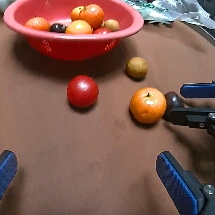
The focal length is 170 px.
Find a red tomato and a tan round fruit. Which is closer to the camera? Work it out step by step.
Red tomato: at (82, 91), depth ~ 15.9 cm
Tan round fruit: at (137, 67), depth ~ 19.8 cm
Comparison: 15.9 < 19.8
Closer: red tomato
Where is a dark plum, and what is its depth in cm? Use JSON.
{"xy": [173, 100], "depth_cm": 16.6}
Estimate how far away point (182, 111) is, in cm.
14.7
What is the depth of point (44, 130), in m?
0.155
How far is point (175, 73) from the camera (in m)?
0.234
